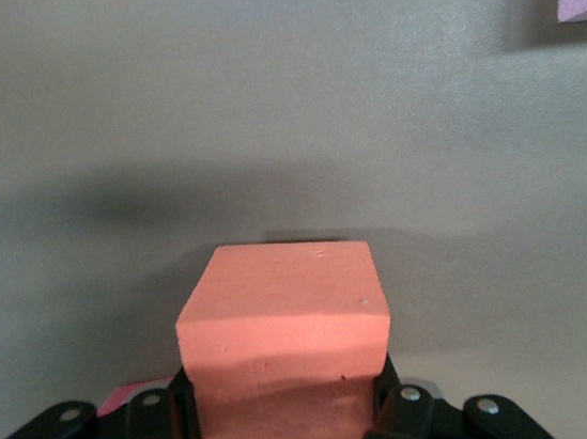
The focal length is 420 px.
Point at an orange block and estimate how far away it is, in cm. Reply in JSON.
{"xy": [284, 323], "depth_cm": 11.4}
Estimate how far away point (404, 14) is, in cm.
17.6
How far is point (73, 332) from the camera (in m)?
0.216
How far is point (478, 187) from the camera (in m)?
0.190
